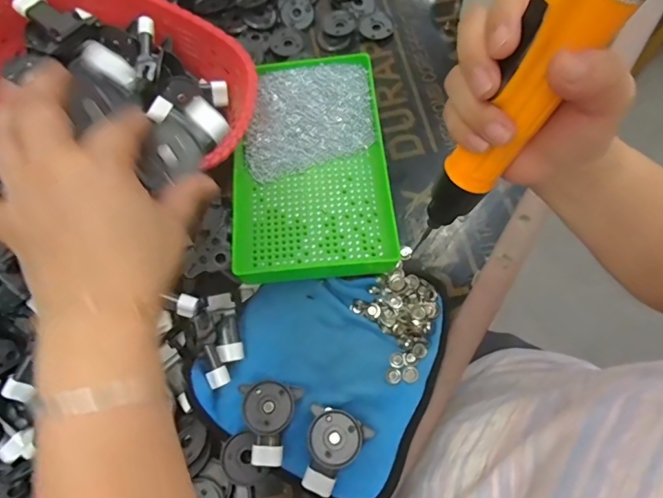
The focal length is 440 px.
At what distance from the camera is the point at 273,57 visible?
1.711 ft

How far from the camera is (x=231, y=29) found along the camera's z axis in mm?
529

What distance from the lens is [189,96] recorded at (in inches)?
17.24

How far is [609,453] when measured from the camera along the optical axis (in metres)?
0.233

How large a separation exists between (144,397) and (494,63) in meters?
0.217

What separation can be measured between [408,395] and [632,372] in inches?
6.63

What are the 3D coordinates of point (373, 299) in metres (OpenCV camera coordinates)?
(0.039, 0.047, 0.406)

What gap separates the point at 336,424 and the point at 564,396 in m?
0.173

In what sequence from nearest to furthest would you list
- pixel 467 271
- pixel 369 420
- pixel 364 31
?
pixel 369 420
pixel 467 271
pixel 364 31

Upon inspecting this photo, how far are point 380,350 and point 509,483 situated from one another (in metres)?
0.142

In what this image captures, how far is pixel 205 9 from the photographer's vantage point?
54.5 cm

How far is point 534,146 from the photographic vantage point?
239mm

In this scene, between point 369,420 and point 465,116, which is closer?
point 465,116

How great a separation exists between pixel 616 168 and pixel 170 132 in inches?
10.77

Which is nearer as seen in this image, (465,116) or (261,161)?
(465,116)

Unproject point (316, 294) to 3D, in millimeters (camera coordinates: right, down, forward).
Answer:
(-15, 43, 412)

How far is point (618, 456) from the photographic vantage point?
0.747 feet

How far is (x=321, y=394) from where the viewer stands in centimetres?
38.4

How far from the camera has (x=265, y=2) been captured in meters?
0.532

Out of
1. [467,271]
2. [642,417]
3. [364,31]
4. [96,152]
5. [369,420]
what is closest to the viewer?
[96,152]

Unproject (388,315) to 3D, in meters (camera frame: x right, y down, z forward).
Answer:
(0.053, 0.061, 0.402)

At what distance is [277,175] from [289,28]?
0.699ft

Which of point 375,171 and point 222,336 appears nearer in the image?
point 222,336
